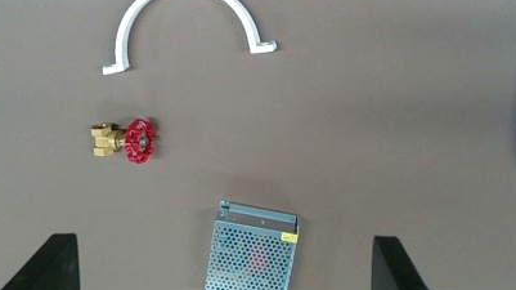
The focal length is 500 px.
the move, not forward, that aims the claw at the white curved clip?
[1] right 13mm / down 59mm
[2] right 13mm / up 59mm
2
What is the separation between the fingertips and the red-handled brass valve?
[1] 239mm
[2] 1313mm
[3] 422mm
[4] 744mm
3
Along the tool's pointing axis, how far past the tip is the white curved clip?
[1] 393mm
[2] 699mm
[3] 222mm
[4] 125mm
1
